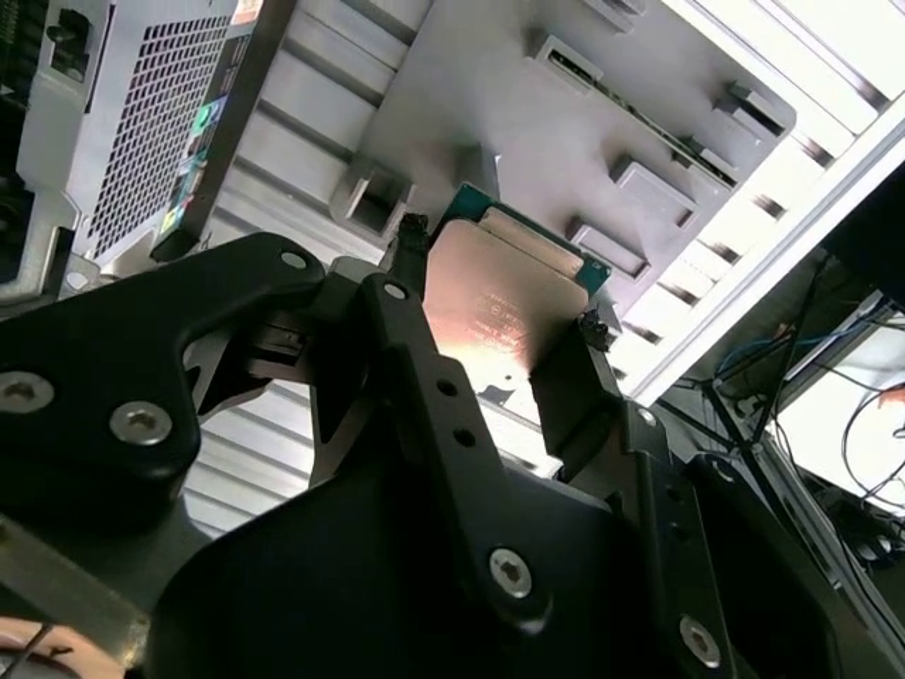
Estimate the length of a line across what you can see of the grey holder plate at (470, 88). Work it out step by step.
Actual span ≈ 21.5 cm
Edge pixels: (415, 43), (721, 205)
Span in the image = √((721 - 415)² + (205 - 43)²) = 346 px
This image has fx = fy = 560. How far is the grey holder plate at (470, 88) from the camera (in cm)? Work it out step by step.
Distance = focal length × actual span / span in the image = 560 × 21.5 / 346 = 34.8 cm
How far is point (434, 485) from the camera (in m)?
0.069
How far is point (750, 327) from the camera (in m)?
1.409
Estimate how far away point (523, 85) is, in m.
0.325
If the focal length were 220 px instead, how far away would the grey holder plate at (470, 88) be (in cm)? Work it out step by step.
Distance = focal length × actual span / span in the image = 220 × 21.5 / 346 = 13.7 cm
